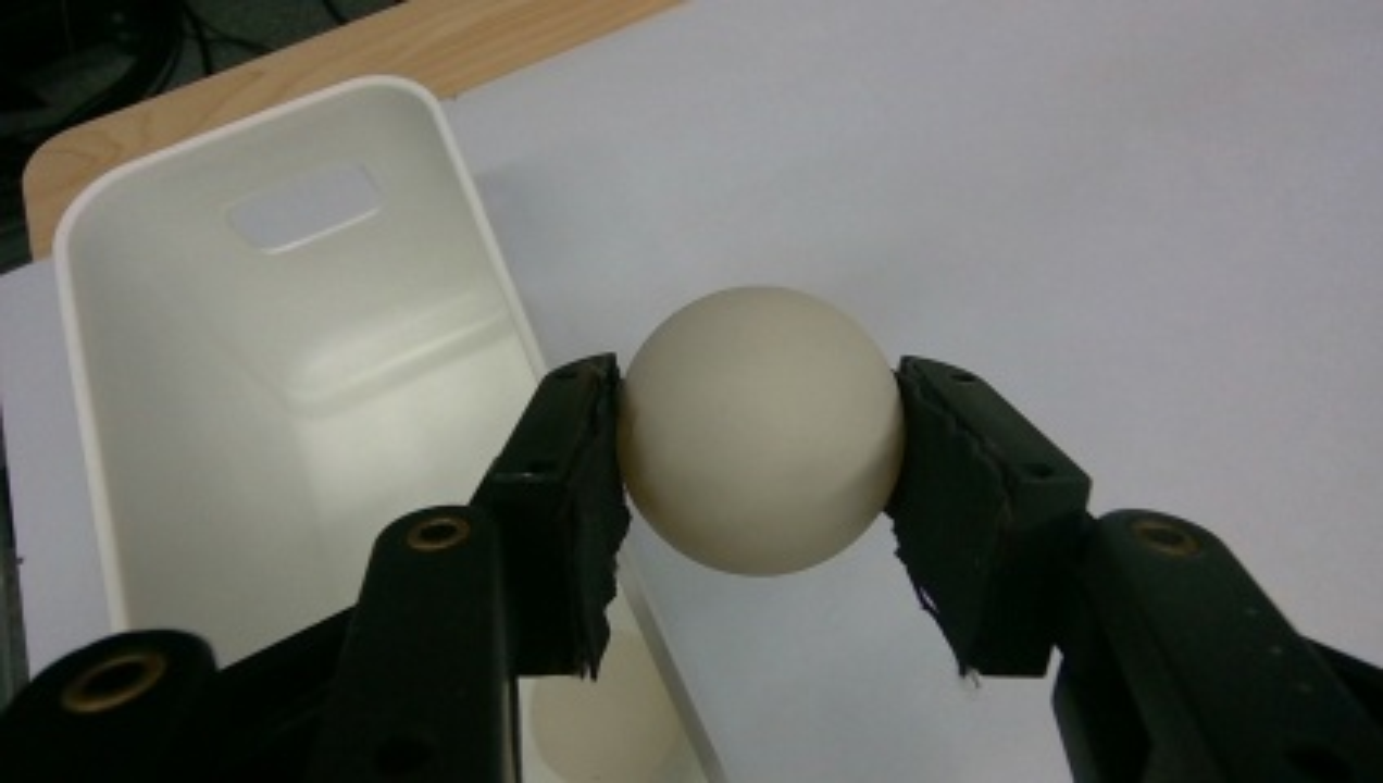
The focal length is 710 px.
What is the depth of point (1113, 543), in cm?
6.7
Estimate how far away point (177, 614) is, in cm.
14.9
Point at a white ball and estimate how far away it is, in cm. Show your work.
Location: (761, 409)
Edges: (621, 430), (901, 430)
Apparent size = 901 - 621 = 280 px
Physical size ≈ 3.8 cm
Depth = focal length * physical size / apparent size = 710 * 3.8 / 280 = 9.6 cm
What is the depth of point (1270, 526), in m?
0.22
